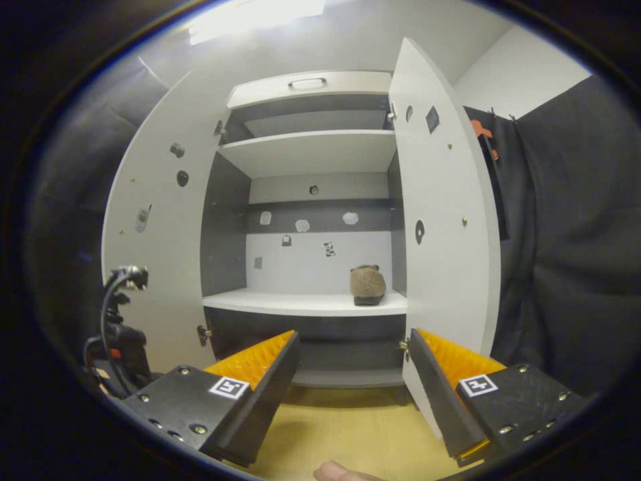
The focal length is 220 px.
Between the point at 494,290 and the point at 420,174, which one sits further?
the point at 420,174

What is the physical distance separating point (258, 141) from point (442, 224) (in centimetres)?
49.5

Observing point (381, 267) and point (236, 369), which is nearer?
point (236, 369)

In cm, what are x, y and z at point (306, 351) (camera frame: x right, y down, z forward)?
(-5.5, 37.0, 55.9)

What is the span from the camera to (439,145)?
0.682ft

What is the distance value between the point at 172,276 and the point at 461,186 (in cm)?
49.1

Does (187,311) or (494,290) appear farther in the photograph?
(187,311)

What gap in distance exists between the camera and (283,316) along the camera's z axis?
0.667m

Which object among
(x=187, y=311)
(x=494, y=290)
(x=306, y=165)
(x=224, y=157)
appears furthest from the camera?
(x=306, y=165)

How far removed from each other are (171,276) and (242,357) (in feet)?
1.146

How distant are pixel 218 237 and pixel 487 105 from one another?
1587 millimetres

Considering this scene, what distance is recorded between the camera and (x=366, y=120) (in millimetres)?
598

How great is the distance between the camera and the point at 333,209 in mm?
710

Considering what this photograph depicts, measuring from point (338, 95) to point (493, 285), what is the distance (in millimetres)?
624

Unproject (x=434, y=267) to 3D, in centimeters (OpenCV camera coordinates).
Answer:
(14.7, 4.0, 24.7)

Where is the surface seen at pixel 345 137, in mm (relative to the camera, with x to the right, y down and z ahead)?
(53, -295, 478)

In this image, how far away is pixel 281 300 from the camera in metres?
0.504

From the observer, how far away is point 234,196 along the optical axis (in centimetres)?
64.1

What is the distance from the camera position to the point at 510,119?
676 mm

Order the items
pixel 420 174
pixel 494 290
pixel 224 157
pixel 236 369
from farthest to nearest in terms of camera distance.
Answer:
pixel 224 157 → pixel 420 174 → pixel 494 290 → pixel 236 369

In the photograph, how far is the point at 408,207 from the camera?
0.360m

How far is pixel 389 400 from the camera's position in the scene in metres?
0.382

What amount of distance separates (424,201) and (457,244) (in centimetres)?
11.7
